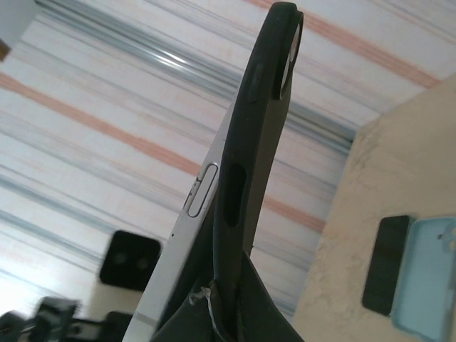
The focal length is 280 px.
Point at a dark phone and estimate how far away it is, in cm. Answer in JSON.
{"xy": [393, 228], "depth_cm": 43.0}
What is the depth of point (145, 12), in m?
0.67
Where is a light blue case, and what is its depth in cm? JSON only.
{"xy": [423, 303], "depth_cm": 33.4}
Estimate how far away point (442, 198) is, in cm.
37.9
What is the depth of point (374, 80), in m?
0.56
